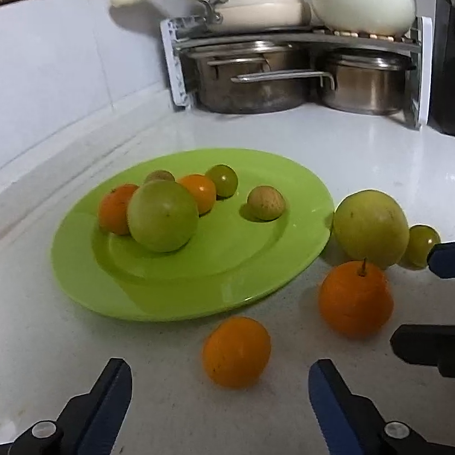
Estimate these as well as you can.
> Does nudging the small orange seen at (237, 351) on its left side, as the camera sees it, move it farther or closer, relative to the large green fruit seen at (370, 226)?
closer
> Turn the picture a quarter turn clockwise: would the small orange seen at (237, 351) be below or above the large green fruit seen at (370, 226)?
above
